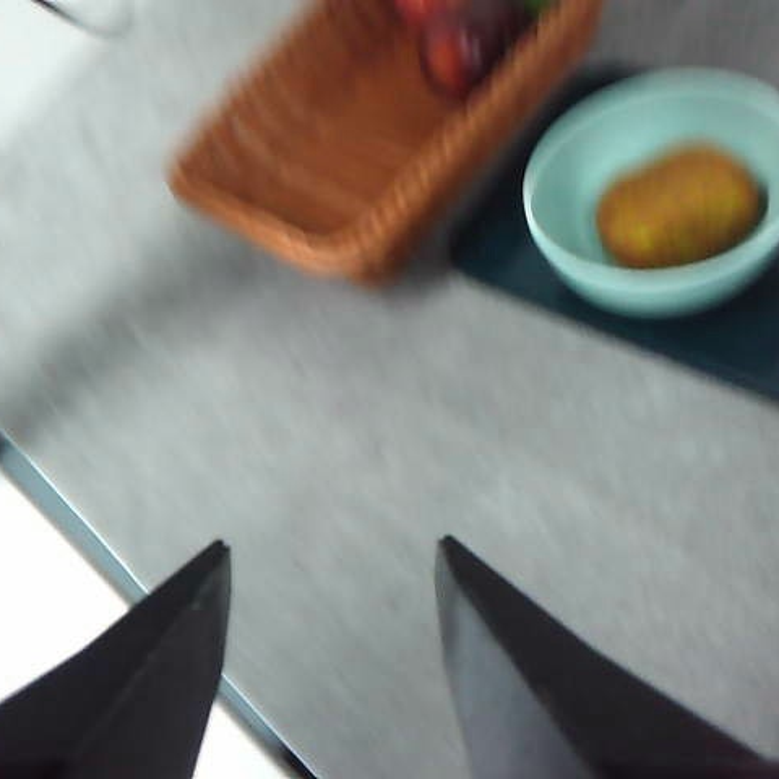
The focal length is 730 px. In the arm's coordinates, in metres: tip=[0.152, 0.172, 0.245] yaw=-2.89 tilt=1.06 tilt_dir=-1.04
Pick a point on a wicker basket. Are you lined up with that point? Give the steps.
Wicker basket: pixel (333, 154)
Spot straight below the gripper: (575, 770)
Gap right in the image ≈ -0.088 m
Gap up in the image ≈ 0.386 m
Image right, in the arm's axes = (cos(yaw), sin(yaw)) = (cos(-2.89), sin(-2.89)) = (-0.969, -0.249)
Image up, in the arm's axes = (-sin(yaw), cos(yaw)) = (0.249, -0.969)
Move = gap right × image right + gap up × image up = -0.088 × (-0.969, -0.249) + 0.386 × (0.249, -0.969) = (0.181, -0.352) m
Target = tip + move = (0.152, 0.172) + (0.181, -0.352) = (0.333, -0.180) m
Distance to move = √(0.181² + (-0.352)²) = 0.396 m
Lined up (within 0.02 m)? 0.396 ≥ 0.02, so no
